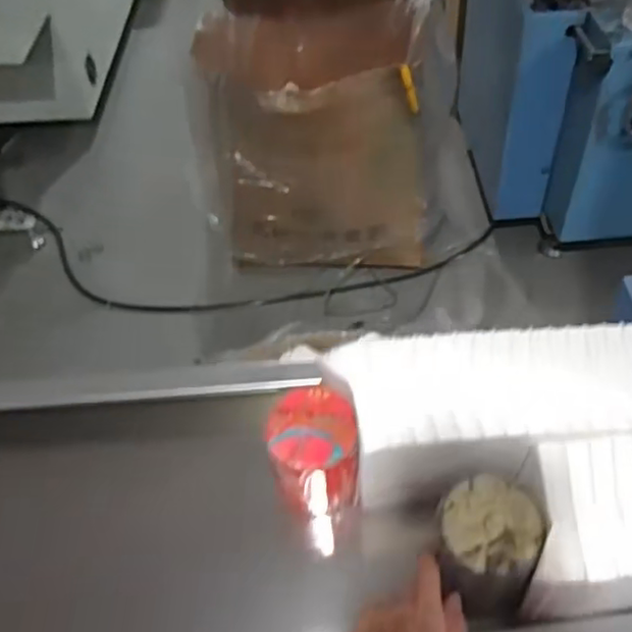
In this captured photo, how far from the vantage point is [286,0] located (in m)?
1.956

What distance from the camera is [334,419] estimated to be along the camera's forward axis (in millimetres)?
584

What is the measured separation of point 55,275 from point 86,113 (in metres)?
0.817

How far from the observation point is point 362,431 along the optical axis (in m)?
0.548

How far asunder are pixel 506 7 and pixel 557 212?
581 mm

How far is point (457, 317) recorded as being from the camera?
1880mm

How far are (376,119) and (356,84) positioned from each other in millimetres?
117

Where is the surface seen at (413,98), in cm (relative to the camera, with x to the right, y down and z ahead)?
(24.3, -52.3, 153.6)

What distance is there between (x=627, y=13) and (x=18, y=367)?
1.773 meters

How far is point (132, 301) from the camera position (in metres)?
2.016

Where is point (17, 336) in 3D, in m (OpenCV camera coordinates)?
(-0.804, 0.055, 1.914)

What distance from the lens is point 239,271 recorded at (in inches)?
78.89

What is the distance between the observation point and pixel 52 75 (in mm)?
2426

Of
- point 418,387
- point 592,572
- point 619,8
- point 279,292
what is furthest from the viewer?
point 279,292

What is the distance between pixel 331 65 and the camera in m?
2.183

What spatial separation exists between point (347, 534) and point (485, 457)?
0.191 m

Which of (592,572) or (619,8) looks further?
(619,8)

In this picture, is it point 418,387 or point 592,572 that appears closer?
point 592,572

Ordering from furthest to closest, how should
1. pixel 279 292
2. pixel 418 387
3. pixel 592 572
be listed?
pixel 279 292
pixel 418 387
pixel 592 572

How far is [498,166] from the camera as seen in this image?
1.864m

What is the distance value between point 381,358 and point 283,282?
1398 millimetres

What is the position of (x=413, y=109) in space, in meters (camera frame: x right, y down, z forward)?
(0.247, -0.505, 1.563)
